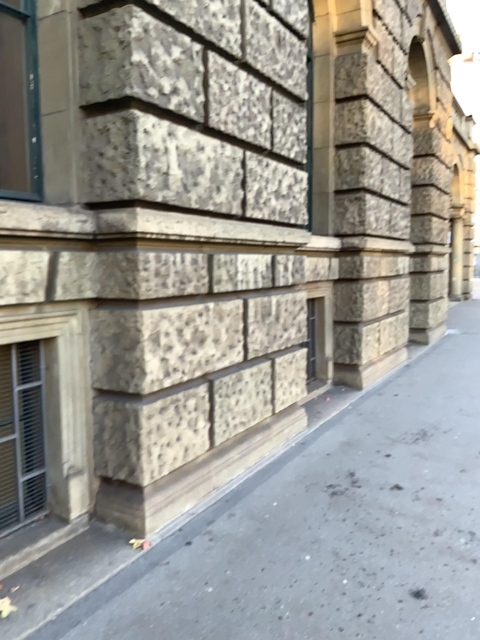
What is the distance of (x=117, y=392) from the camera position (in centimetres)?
294

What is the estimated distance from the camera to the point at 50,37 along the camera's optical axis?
289 cm

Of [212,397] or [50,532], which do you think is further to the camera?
[212,397]

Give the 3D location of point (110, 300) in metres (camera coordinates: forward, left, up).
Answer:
(2.89, 0.70, 0.07)

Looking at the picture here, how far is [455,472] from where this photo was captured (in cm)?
382

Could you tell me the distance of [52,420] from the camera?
114 inches

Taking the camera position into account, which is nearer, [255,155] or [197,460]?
[197,460]

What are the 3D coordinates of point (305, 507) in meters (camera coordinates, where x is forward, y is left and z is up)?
(3.29, -0.41, -1.19)

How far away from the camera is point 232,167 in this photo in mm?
3557

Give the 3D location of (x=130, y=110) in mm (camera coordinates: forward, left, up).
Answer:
(2748, 559, 1041)

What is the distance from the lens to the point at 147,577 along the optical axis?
2.56 meters

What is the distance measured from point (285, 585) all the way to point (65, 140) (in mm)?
2540

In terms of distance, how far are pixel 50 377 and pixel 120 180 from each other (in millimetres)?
1112

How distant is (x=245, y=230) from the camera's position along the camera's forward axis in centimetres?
372

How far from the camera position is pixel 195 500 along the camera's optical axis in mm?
3291

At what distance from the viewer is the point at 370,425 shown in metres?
4.88

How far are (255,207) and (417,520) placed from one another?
7.52 feet

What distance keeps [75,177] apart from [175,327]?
99 centimetres

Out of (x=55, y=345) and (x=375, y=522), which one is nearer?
(x=55, y=345)

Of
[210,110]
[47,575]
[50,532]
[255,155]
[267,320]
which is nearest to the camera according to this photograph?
[47,575]

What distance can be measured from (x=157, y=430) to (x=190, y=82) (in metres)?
2.01

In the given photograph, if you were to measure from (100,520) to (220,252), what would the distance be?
176 centimetres

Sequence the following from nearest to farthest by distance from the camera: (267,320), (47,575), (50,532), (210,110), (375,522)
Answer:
1. (47,575)
2. (50,532)
3. (375,522)
4. (210,110)
5. (267,320)
